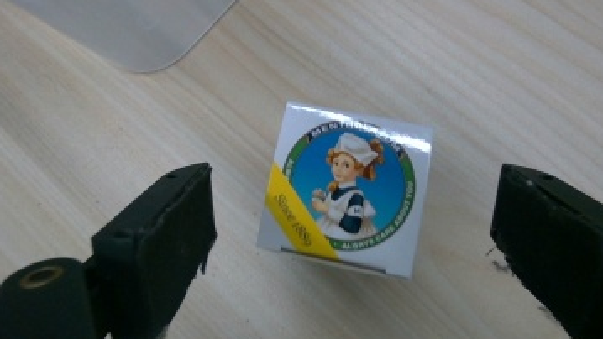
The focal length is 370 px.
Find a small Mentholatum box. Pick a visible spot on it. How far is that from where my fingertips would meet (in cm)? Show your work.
Where the fingertips would meet: at (350, 182), depth ≈ 11.2 cm
Small Mentholatum box: at (343, 210), depth ≈ 12.5 cm
Ahead = object depth - fingertip depth = 12.5 - 11.2 = 1.3 cm
Right of the fingertips ≈ -0.1 cm
Down from the fingertips ≈ 1.1 cm
Straight-line distance = √(ahead² + right² + down²) = √(1.3² + (-0.1)² + 1.1²) = 1.7 cm
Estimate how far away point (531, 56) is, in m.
0.174
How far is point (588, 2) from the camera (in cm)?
17.7
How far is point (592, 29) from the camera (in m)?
0.175
